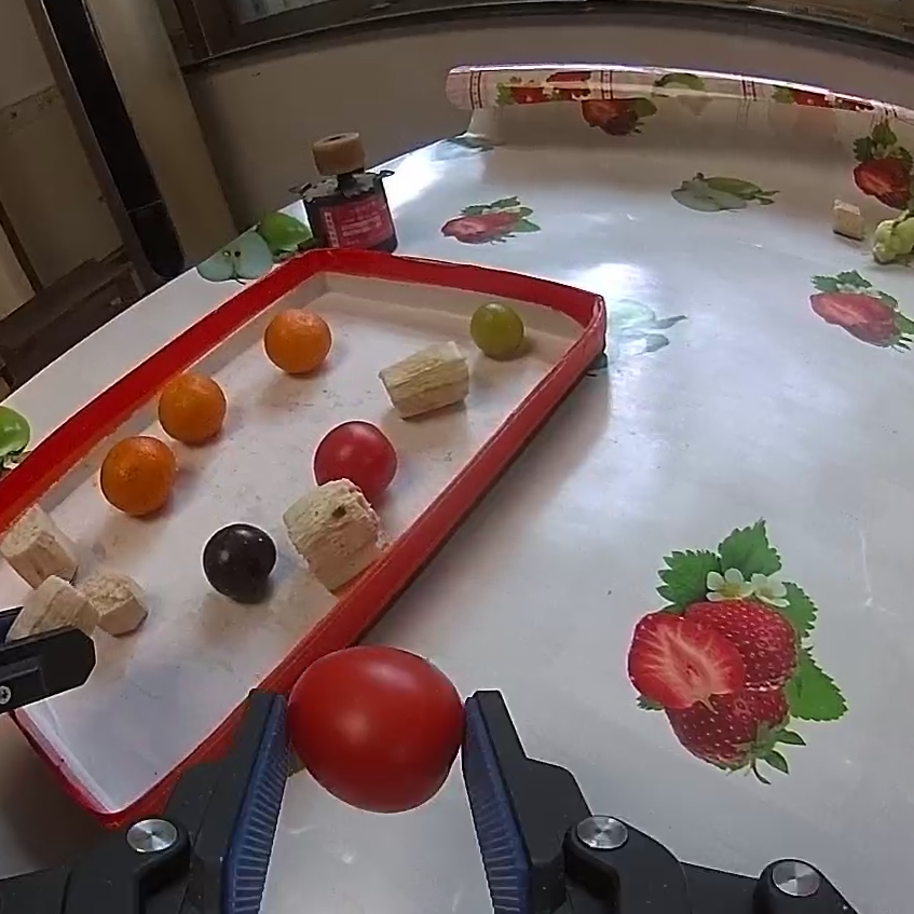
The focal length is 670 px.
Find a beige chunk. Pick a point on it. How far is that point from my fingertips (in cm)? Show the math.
Where the fingertips would meet: at (375, 721), depth ≈ 12.9 cm
Beige chunk: at (331, 522), depth ≈ 22.2 cm
Forward = object depth - fingertip depth = 22.2 - 12.9 = 9.3 cm
Right of the fingertips ≈ -1.4 cm
Down from the fingertips ≈ -4.2 cm
Straight-line distance = √(forward² + right² + down²) = √(9.3² + (-1.4)² + (-4.2)²) = 10.3 cm
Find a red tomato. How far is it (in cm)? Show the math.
Pixel: (373, 718)
Edges: (294, 685), (452, 764)
Apparent size = √((452 - 294)² + (764 - 685)²) = 177 px
Real size ≈ 3.2 cm
Depth = focal length × real size / apparent size = 670 × 3.2 / 177 = 12.1 cm
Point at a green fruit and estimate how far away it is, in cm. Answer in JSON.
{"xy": [500, 332], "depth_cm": 30.2}
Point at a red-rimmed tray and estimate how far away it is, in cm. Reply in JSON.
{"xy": [164, 693], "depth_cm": 22.7}
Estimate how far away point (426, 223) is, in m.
0.464
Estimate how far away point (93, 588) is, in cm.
24.5
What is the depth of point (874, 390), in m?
0.247
